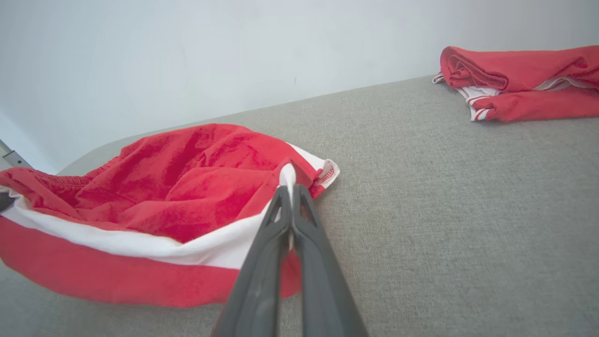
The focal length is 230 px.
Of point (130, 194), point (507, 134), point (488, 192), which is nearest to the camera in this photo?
point (488, 192)

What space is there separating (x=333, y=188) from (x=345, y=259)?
0.070 m

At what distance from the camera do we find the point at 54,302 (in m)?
0.201

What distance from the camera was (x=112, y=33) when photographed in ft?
1.909

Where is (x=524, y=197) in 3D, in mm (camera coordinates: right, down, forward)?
(166, 9, 164)

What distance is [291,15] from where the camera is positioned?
510 mm

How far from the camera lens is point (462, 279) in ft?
0.451

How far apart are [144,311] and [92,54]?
0.801 meters

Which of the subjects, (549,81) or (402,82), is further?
(402,82)

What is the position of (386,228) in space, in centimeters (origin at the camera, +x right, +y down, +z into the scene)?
(6.5, 3.2, 17.2)

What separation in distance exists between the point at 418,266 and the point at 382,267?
0.023 m

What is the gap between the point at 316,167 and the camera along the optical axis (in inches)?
8.28

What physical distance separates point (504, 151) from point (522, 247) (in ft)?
0.331

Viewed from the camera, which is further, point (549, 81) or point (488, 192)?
point (549, 81)

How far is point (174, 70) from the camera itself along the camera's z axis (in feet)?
2.038

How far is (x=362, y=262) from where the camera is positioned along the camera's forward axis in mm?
159

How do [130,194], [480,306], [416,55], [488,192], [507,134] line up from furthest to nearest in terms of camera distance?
[416,55]
[130,194]
[507,134]
[488,192]
[480,306]

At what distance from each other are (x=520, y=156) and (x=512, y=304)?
0.137 meters

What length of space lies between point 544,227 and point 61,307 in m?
0.393

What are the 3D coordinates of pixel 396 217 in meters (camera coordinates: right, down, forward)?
(0.074, 0.025, 0.176)

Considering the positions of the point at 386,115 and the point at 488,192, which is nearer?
the point at 488,192

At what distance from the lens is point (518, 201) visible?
163mm

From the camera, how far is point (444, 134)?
0.236 meters
